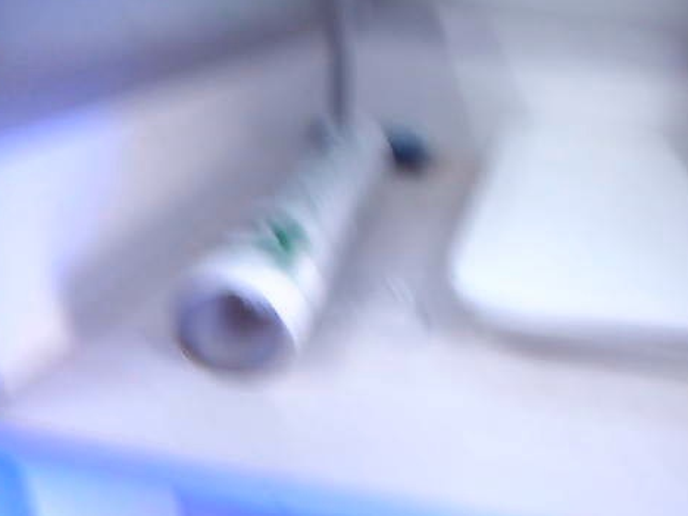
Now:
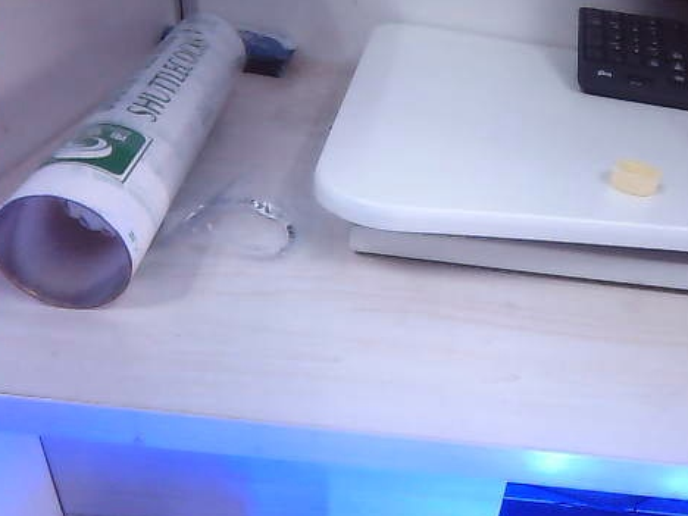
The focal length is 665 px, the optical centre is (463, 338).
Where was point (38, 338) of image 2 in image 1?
[203, 405]
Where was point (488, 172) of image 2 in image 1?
[616, 268]
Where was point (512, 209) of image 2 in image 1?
[639, 305]
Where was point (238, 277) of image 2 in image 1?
[376, 357]
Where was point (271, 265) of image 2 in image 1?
[405, 347]
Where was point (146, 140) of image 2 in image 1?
[307, 231]
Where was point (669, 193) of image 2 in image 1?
out of view
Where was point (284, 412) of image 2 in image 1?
[412, 491]
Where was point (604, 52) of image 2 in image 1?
out of view
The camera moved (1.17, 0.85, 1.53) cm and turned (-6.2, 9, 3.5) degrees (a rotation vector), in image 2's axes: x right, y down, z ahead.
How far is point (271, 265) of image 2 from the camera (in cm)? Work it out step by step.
In image 1: (405, 347)
Lens distortion: small
Corrected for the turn = (405, 347) rotated by (6.2, -9, -3.5) degrees = (295, 281)
Disparity in x = 295 - 271 = 24 px
Pixels from centre = 295 - 463 = -168 px
Depth = (focal length * move right - pixels from centre * move ahead) / disparity = (665 * 1.17 - (-168) * 1.53) / 24 = (778.05 - (-257.04)) / 24 = 1035.09 / 24 = 43.1 cm
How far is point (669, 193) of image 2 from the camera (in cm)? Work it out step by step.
In image 1: out of view, so can't triangulate
Estimated depth ≈ 47.8 cm
